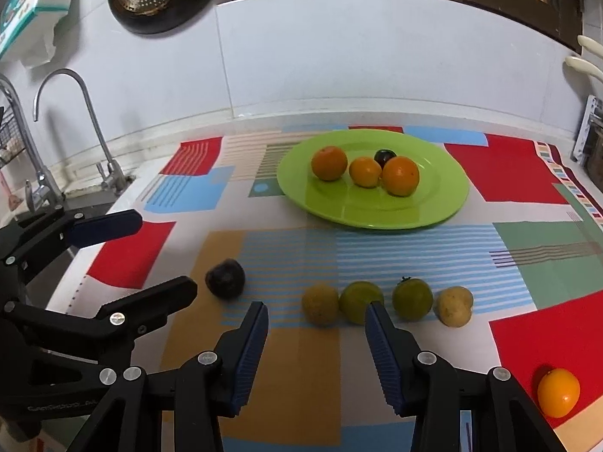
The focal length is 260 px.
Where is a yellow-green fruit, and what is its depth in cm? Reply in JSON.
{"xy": [359, 294], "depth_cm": 16.3}
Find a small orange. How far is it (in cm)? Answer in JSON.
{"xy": [401, 174], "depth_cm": 24.5}
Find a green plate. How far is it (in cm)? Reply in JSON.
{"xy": [440, 195], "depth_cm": 25.1}
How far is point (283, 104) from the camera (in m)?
0.38
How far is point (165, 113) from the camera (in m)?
0.38
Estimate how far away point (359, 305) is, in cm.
16.0
